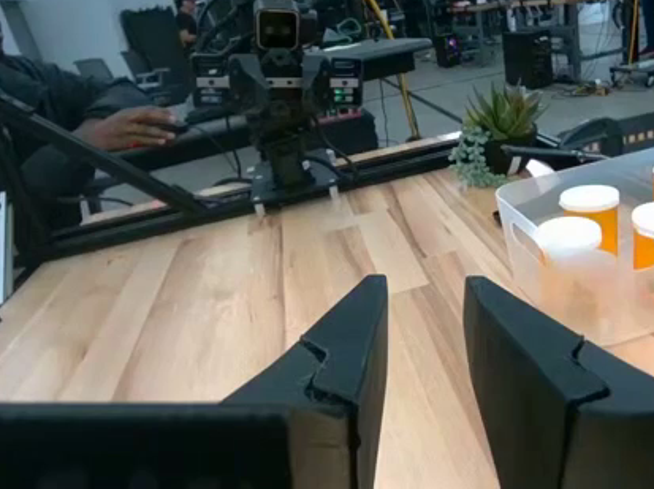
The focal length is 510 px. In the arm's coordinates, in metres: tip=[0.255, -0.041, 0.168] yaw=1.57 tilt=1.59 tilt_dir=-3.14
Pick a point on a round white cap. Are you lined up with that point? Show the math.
Round white cap: at (593, 197)
Where the gripper would land if lowered vertically: below the picture
Gap right in the picture: about 0.138 m
Gap up in the picture: about 0.292 m
Picture right, in the arm's axes = (cos(yaw), sin(yaw)) = (cos(1.57), sin(1.57)) = (0.001, 1.000)
Picture up, in the arm's axes = (-sin(yaw), cos(yaw)) = (-1.000, 0.001)
Move = gap right * picture right + gap up * picture up = 0.138 * (0.001, 1.000) + 0.292 * (-1.000, 0.001) = (-0.292, 0.138) m
Goal = tip + move = (0.255, -0.041) + (-0.292, 0.138) = (-0.037, 0.097) m
Length of the move = sqrt((-0.292)^2 + 0.138^2) = 0.323 m
Lined up (within 0.02 m)? 0.323 >= 0.02, so no
